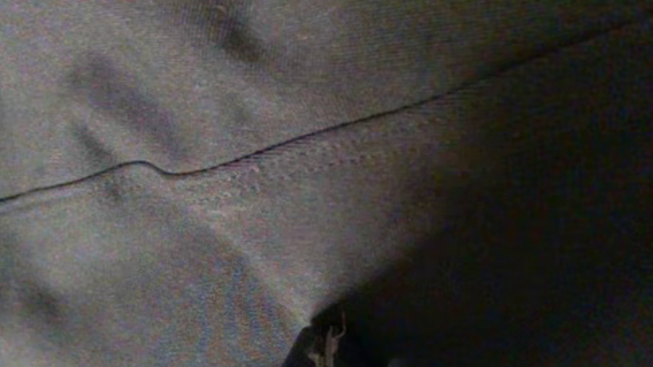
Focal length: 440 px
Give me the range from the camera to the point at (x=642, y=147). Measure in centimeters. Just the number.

8.5

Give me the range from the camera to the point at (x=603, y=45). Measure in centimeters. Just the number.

8.3

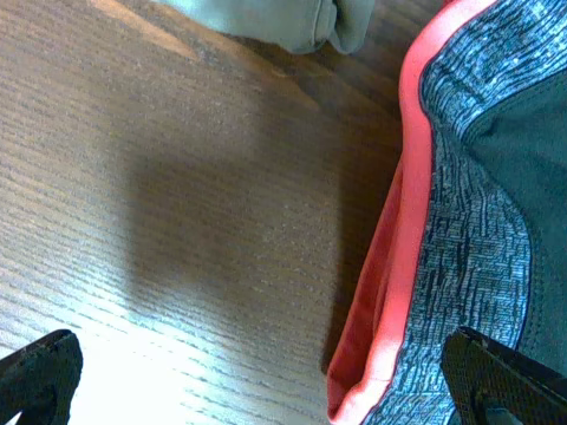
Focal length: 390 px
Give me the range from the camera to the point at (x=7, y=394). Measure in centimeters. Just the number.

6.7

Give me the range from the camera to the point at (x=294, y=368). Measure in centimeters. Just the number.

17.7

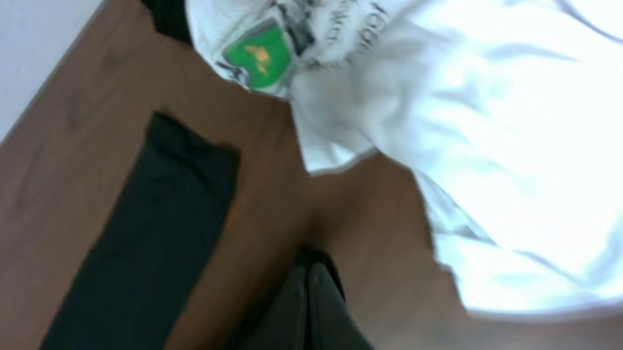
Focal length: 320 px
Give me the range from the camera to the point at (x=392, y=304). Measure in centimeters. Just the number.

25.2

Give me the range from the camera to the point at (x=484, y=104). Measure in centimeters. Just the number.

20.9

